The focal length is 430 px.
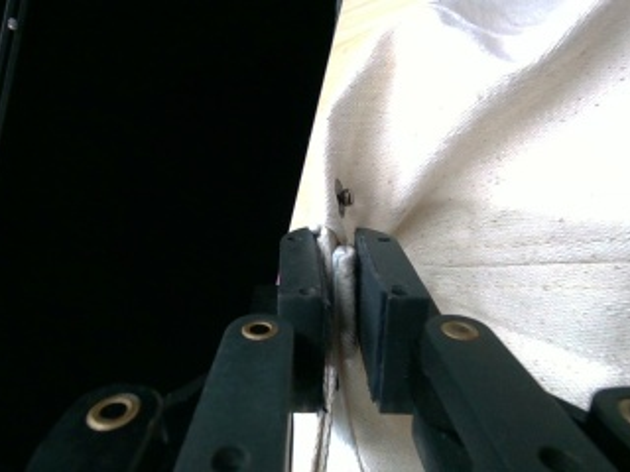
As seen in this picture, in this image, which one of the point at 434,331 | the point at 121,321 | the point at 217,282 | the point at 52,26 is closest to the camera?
the point at 434,331

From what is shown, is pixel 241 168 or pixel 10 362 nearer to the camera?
pixel 10 362

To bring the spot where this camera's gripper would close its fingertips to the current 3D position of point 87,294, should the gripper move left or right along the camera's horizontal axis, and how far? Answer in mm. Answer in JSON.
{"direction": "left", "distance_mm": 586}

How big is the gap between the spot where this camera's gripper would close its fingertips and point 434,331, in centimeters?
4.5

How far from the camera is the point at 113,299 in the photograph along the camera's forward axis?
1.11 metres

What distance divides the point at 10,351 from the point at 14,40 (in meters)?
0.72

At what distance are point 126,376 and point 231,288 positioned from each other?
1.236 feet

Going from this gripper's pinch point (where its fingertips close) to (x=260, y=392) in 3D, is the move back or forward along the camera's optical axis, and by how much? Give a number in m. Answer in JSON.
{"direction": "back", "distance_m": 0.055}

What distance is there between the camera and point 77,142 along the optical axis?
3.356ft

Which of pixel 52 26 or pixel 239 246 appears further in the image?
pixel 239 246

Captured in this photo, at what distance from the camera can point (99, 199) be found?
1.06 m

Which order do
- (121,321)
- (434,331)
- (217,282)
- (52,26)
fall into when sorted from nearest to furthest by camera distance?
(434,331) < (52,26) < (121,321) < (217,282)

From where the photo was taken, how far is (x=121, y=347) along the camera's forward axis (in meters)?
1.13

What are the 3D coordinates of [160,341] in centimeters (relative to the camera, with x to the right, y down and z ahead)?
(-43.8, 29.8, 119.3)

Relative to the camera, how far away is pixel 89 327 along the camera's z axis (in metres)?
1.08

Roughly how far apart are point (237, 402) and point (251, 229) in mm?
1283

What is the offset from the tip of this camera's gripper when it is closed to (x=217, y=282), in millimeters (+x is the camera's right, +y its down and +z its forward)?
(-298, 133, 1166)

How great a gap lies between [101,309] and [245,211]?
48.5 centimetres

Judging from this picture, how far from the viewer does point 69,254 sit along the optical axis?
1.03 m

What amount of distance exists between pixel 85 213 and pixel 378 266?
1130 mm

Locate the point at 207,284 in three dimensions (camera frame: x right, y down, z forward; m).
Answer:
(-0.319, 0.143, 1.260)

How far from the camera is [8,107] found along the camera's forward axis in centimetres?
94.0

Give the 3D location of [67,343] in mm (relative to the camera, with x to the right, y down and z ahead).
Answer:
(-624, 271, 1051)

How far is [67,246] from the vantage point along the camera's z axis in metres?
1.03

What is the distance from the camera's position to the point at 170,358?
1.22m

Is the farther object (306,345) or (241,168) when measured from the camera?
(241,168)

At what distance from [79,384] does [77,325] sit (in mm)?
158
